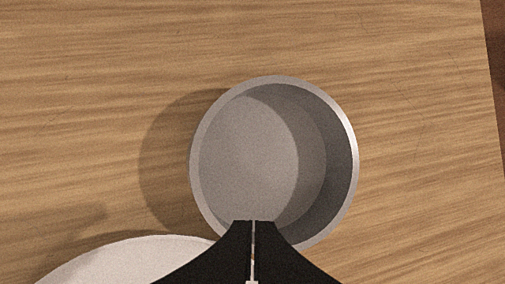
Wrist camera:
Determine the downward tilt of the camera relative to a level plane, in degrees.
74
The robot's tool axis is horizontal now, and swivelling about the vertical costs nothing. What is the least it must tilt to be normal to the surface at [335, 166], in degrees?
0
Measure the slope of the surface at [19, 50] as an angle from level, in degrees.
0
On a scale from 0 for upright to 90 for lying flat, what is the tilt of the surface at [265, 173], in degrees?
90
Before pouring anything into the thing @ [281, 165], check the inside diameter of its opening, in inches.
4
